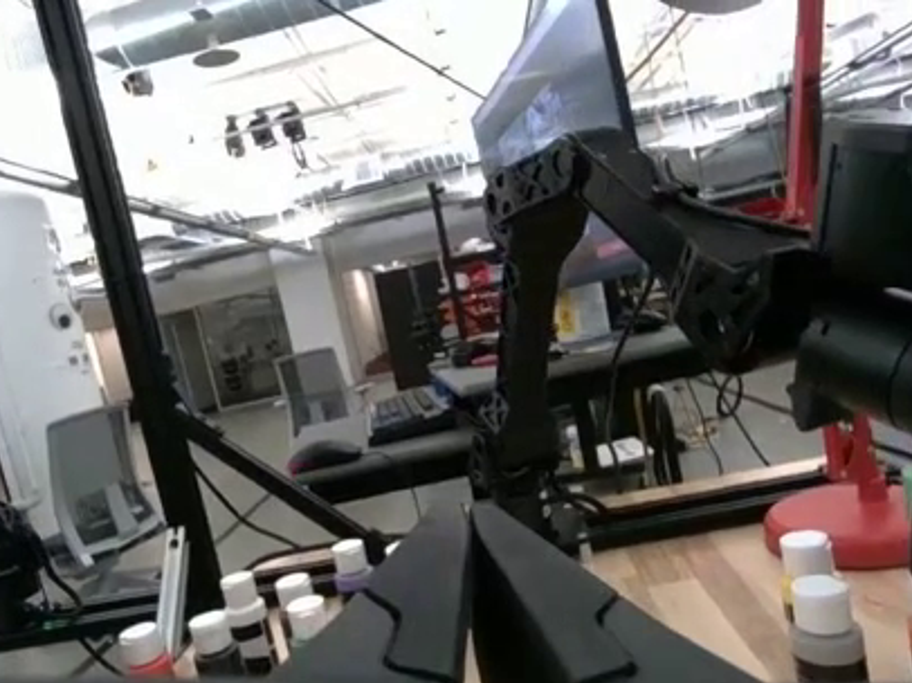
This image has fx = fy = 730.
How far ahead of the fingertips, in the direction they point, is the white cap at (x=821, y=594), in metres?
0.218 metres.
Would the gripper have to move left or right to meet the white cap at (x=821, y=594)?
Should be right.
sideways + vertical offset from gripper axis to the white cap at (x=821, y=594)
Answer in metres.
Move the gripper 0.203 metres to the right and 0.163 metres down.
